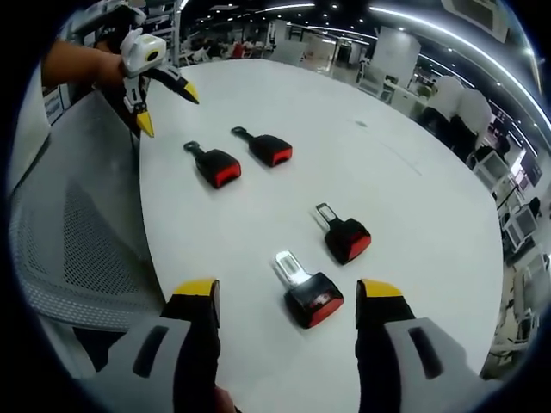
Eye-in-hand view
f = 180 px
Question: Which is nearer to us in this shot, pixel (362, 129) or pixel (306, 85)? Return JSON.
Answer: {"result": "pixel (362, 129)"}

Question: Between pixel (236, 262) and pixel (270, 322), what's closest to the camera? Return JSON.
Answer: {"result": "pixel (270, 322)"}

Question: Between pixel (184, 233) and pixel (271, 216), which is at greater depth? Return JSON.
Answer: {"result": "pixel (271, 216)"}

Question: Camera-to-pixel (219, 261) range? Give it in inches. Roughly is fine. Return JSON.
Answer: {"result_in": 8}

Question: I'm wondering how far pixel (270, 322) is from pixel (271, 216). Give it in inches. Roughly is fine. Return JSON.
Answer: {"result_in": 6}

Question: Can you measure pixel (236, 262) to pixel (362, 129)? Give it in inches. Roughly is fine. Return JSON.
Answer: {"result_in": 23}

